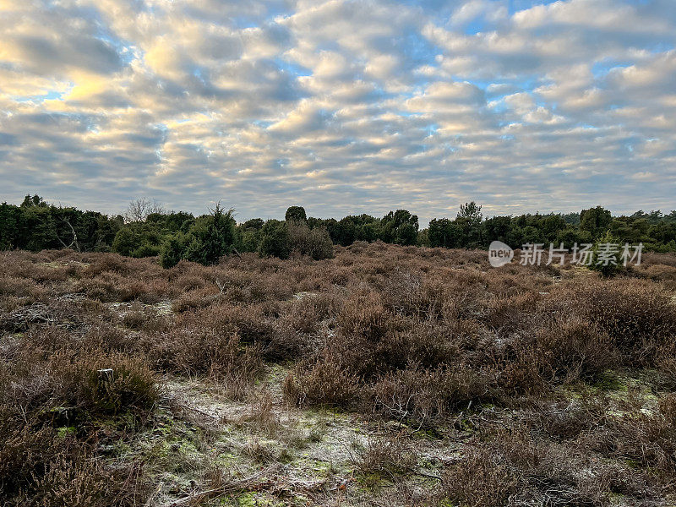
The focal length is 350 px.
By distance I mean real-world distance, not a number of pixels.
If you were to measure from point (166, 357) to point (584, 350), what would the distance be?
17.9 ft

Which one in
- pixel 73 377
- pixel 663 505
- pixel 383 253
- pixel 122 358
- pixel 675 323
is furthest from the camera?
pixel 383 253

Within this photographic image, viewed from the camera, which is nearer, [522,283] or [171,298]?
[171,298]

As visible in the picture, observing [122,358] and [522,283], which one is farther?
[522,283]

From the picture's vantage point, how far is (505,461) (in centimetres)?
273

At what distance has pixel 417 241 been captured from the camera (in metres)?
41.2

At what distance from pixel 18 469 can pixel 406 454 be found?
2733mm

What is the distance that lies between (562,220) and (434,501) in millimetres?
47489

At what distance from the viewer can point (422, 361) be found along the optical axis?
14.8ft

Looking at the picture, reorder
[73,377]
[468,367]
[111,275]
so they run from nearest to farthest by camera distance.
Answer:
[73,377]
[468,367]
[111,275]

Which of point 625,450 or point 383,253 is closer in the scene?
point 625,450

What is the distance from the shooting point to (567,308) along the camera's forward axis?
5.86 m

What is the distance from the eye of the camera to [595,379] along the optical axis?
177 inches

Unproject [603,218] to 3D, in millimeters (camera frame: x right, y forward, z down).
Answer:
(30536, 40562, -4029)

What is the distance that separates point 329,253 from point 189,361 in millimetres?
16470

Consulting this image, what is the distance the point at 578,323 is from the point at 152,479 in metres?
5.23

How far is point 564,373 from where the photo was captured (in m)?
4.55

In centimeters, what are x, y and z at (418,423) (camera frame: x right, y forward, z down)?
(81, 354, 171)

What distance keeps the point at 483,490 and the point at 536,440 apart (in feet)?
3.55

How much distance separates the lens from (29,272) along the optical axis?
10.5m

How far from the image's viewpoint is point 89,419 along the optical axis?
2.77 meters

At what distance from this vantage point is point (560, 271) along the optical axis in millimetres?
17359

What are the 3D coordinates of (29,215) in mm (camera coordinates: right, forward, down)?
(-25316, 29016, -3160)
